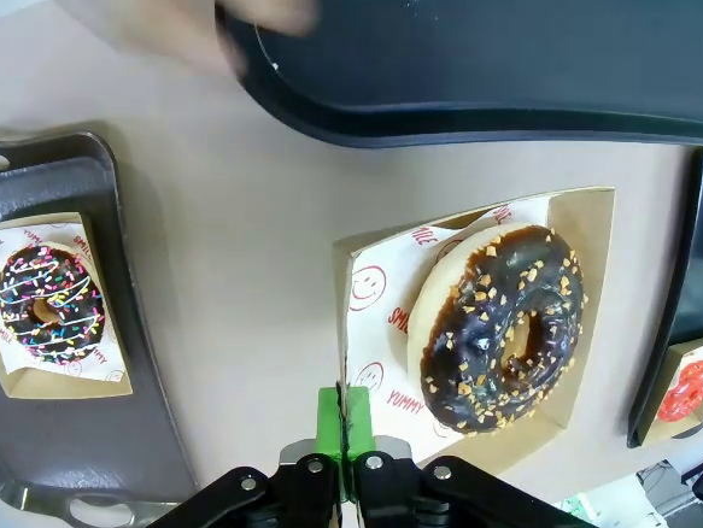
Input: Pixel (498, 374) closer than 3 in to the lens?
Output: No
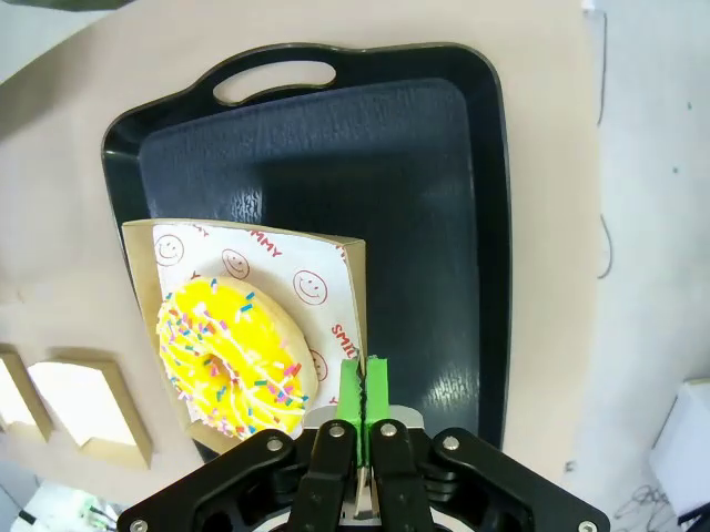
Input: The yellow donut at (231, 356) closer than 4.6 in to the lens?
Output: No
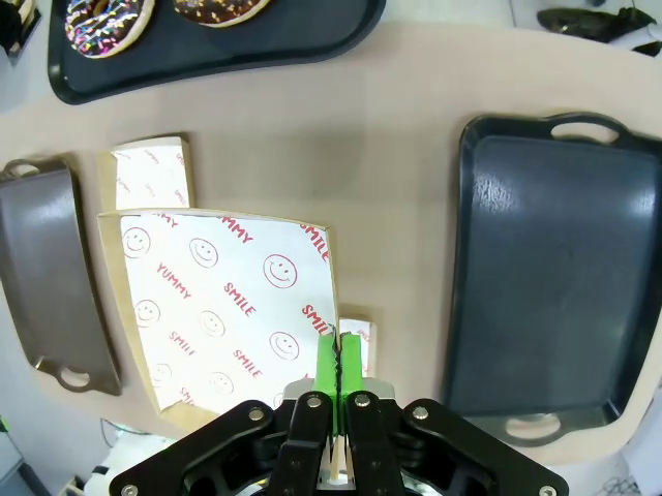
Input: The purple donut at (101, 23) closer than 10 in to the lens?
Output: No
